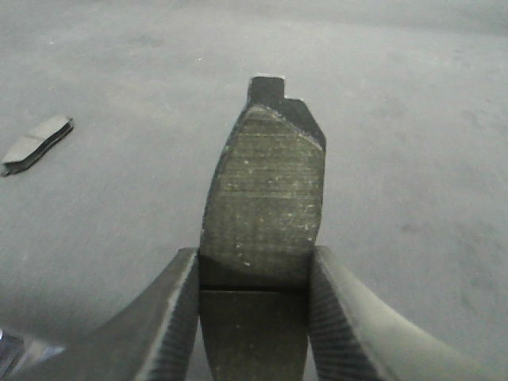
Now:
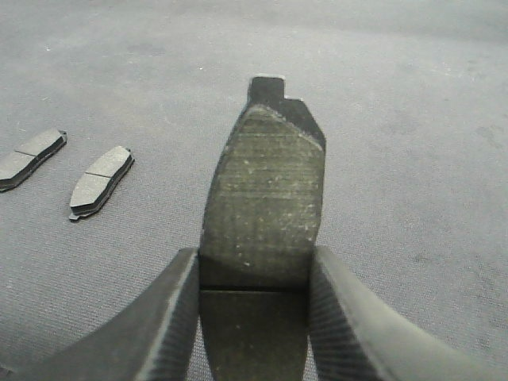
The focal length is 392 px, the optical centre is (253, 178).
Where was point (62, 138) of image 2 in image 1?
[69, 124]
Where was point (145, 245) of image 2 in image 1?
[152, 219]
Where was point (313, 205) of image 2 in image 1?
moved
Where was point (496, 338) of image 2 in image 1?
[477, 296]
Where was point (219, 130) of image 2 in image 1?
[218, 116]
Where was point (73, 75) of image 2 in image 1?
[76, 66]
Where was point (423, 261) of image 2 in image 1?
[410, 230]
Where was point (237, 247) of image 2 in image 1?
moved
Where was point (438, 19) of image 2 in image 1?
[427, 12]
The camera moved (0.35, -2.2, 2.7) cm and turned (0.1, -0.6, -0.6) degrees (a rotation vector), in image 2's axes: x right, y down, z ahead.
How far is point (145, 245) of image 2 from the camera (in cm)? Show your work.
Match in image 1: (152, 219)
Lens distortion: small
Corrected for the turn = (152, 219) rotated by (-0.1, 0.6, 0.6) degrees = (156, 219)
Shift in y = 219 - 245 = -26 px
Pixels from centre = 219 - 178 = 41 px
Depth = (focal length * move down - pixels from centre * move ahead) / shift = (392 * (-2.2) - 41 * 2.7) / (-26) = (-862.4 - 110.7) / (-26) = -973.1 / (-26) = 37.4 cm
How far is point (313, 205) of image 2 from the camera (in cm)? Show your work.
Match in image 1: it moved, so can't triangulate
Estimated depth ~ 11.2 cm
